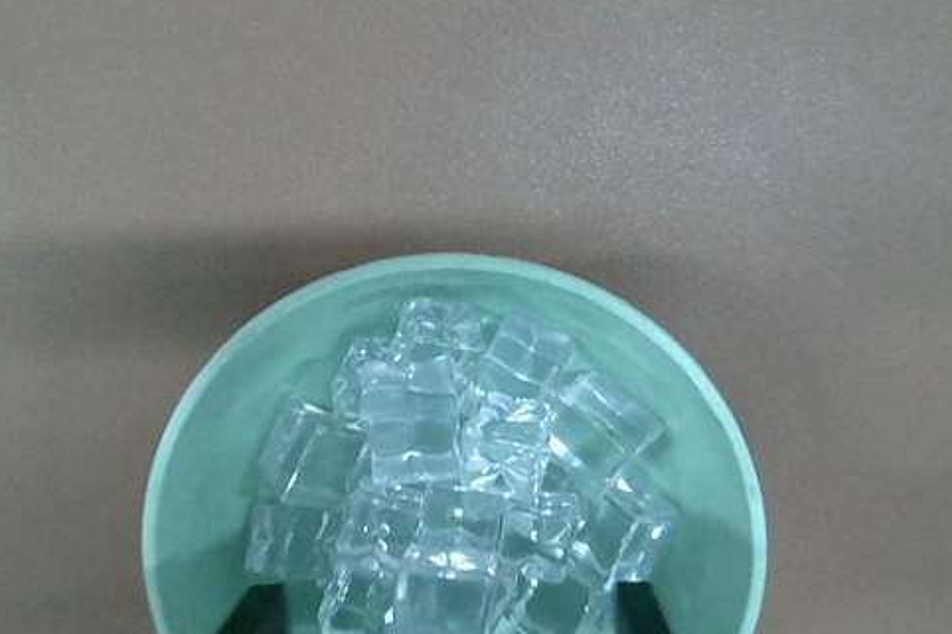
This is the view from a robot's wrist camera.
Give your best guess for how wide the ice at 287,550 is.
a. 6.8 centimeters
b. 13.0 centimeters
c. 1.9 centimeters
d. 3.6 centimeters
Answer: c.
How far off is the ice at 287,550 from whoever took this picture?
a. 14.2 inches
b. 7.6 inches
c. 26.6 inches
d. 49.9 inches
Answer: b.
